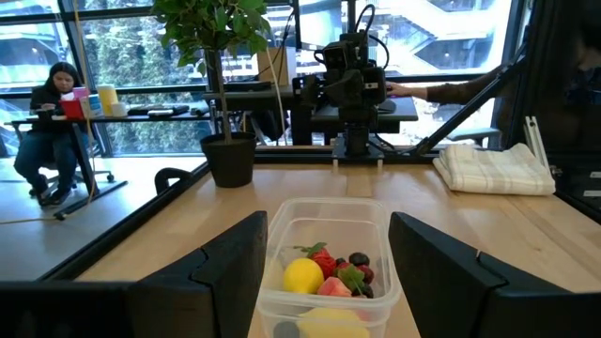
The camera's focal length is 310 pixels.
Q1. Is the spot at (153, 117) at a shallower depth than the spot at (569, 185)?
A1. No.

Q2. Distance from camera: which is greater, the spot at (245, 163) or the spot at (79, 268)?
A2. The spot at (245, 163).

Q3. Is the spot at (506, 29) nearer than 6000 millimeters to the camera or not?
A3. Yes.

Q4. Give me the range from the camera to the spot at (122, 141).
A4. 3213 millimeters.

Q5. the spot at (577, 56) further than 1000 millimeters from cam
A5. No.

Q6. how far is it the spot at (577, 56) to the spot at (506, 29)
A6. 2714 millimeters.

